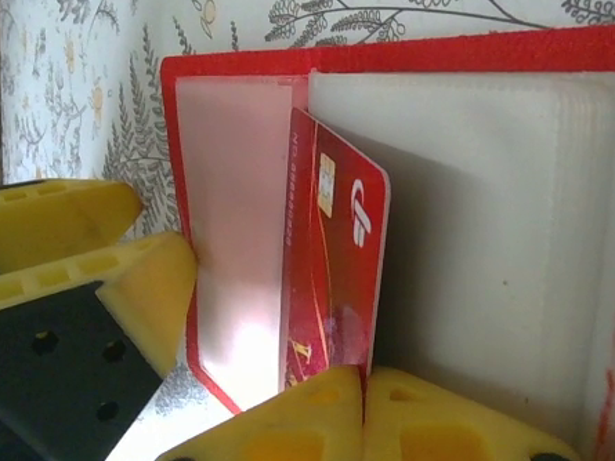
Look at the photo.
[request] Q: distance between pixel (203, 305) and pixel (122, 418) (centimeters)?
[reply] The distance is about 4 centimeters.
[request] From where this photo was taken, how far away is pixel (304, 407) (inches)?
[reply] It's 3 inches away.
